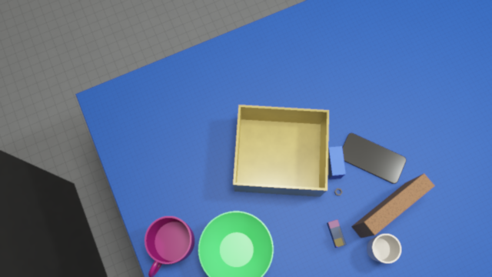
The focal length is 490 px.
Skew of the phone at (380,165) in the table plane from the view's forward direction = 63 degrees
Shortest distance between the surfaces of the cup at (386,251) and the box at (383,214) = 12 mm
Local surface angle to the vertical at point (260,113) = 0 degrees
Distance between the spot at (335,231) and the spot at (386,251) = 121 mm
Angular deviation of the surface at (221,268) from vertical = 36 degrees
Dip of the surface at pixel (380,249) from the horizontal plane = 0 degrees
